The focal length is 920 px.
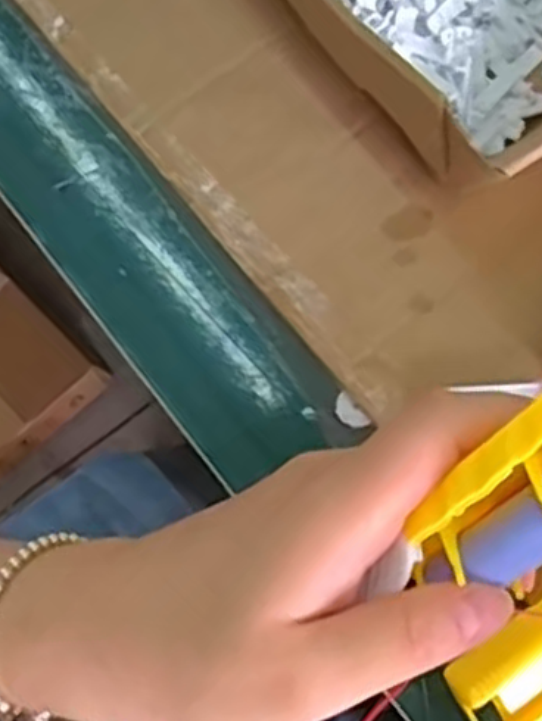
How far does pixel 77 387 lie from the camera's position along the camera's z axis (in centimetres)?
111.9

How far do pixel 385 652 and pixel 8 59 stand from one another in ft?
1.253

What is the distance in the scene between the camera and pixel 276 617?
234mm

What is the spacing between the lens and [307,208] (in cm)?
45.4

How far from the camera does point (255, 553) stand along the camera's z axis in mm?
244

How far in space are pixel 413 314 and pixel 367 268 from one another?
0.032 m

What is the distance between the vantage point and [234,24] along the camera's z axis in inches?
19.01

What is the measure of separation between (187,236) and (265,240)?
0.039m

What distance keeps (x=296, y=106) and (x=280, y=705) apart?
0.320 m

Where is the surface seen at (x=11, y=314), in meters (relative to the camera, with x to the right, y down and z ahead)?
(-0.317, -0.058, 1.144)

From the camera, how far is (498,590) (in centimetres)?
23.9

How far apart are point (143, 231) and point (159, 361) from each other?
6.6cm

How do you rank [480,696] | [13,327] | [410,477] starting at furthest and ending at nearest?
[13,327]
[480,696]
[410,477]

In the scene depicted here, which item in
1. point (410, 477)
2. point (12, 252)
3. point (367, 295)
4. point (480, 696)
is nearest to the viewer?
point (410, 477)

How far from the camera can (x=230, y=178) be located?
0.463 m

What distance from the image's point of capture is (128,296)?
1.498ft

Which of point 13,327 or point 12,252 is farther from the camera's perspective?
point 12,252

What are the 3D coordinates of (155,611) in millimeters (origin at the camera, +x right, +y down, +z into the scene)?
(-32, 69, 257)

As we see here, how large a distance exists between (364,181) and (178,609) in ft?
0.874

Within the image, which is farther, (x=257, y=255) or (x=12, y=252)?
(x=12, y=252)

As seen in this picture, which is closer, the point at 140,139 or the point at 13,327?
the point at 140,139

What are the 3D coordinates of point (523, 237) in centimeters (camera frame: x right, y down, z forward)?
(12.2, -6.0, 43.5)

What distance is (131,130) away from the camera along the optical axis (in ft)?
1.541
